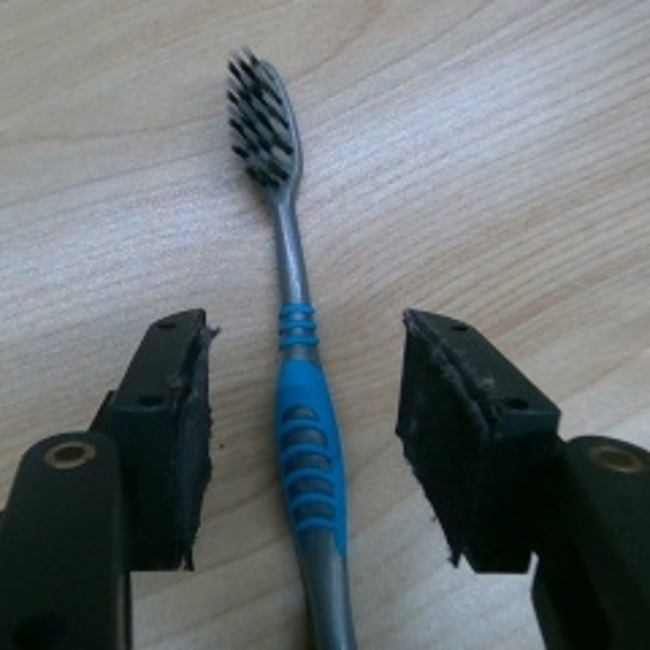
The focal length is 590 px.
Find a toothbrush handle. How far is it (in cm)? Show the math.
Position in the image: (310, 461)
Edge pixels: (284, 480), (343, 472)
Apparent size = sqrt((343 - 284)^2 + (480 - 472)^2) = 60 px
Actual size: about 1.2 cm
Depth = focal length * actual size / apparent size = 590 * 1.2 / 60 = 11.8 cm
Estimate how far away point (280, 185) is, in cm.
13.0
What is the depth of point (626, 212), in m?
0.134
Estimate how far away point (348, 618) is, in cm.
11.5
